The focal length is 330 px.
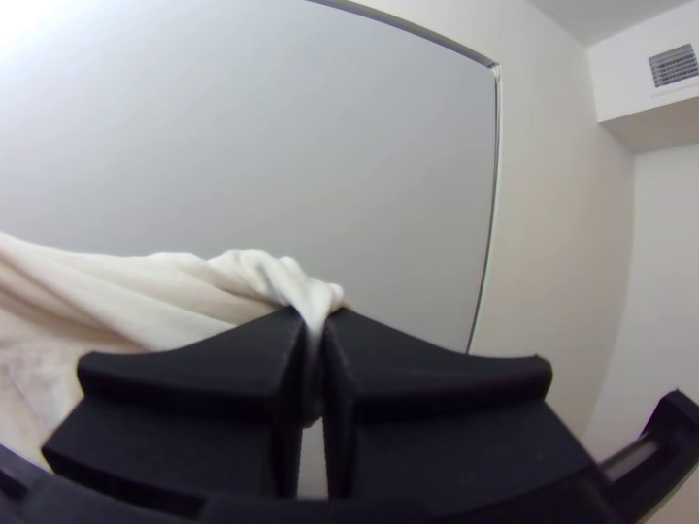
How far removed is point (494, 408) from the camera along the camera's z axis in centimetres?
4.3

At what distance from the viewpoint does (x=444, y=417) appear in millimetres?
42

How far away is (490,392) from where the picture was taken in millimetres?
42

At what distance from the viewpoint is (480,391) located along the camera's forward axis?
0.136 ft

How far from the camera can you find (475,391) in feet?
0.136

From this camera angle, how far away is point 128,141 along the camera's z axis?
21.0 cm

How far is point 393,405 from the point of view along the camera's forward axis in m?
0.041
